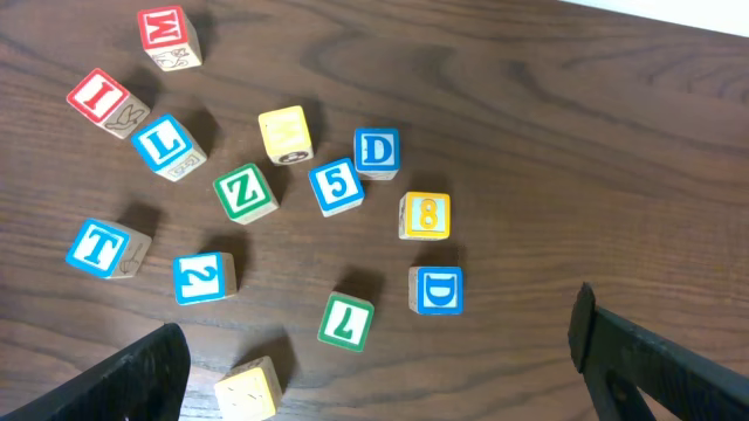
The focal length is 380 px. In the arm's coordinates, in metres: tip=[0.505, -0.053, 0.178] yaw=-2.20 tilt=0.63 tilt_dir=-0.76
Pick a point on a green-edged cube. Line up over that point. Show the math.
Green-edged cube: pixel (349, 311)
Spot straight below the gripper: (348, 308)
Error right in the picture ≈ 0.000 m
Error up in the picture ≈ -0.002 m
Picture right, in the arm's axes = (cos(yaw), sin(yaw)) = (cos(-2.20), sin(-2.20)) = (-0.589, -0.808)
Picture up, in the arm's axes = (-sin(yaw), cos(yaw)) = (0.808, -0.589)
Move = error right × picture right + error up × picture up = 0.000 × (-0.589, -0.808) + (-0.002) × (0.808, -0.589) = (-0.002, 0.001) m
Target = tip + move = (0.505, -0.053) + (-0.002, 0.001) = (0.503, -0.052) m
Length of the move = √((-0.002)² + 0.001²) = 0.002 m
Lined up to begin with (within 0.02 m)? 0.002 < 0.02, so yes
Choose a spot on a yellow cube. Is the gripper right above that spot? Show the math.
Yellow cube: pixel (287, 140)
Spot straight below the gripper: (348, 308)
Error right in the picture ≈ -0.043 m
Error up in the picture ≈ 0.111 m
Picture right, in the arm's axes = (cos(yaw), sin(yaw)) = (cos(-2.20), sin(-2.20)) = (-0.589, -0.808)
Picture up, in the arm's axes = (-sin(yaw), cos(yaw)) = (0.808, -0.589)
Move = error right × picture right + error up × picture up = -0.043 × (-0.589, -0.808) + 0.111 × (0.808, -0.589) = (0.115, -0.031) m
Target = tip + move = (0.505, -0.053) + (0.115, -0.031) = (0.620, -0.084) m
Length of the move = √(0.115² + (-0.031)²) = 0.119 m
Lined up (within 0.02 m)? 0.119 ≥ 0.02, so no
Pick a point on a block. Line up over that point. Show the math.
Block: pixel (100, 98)
Spot straight below the gripper: (348, 308)
Error right in the picture ≈ -0.167 m
Error up in the picture ≈ 0.133 m
Picture right, in the arm's axes = (cos(yaw), sin(yaw)) = (cos(-2.20), sin(-2.20)) = (-0.589, -0.808)
Picture up, in the arm's axes = (-sin(yaw), cos(yaw)) = (0.808, -0.589)
Move = error right × picture right + error up × picture up = -0.167 × (-0.589, -0.808) + 0.133 × (0.808, -0.589) = (0.206, 0.057) m
Target = tip + move = (0.505, -0.053) + (0.206, 0.057) = (0.711, 0.004) m
Length of the move = √(0.206² + 0.057²) = 0.214 m
Lined up to begin with (within 0.02 m)? 0.214 ≥ 0.02, so no
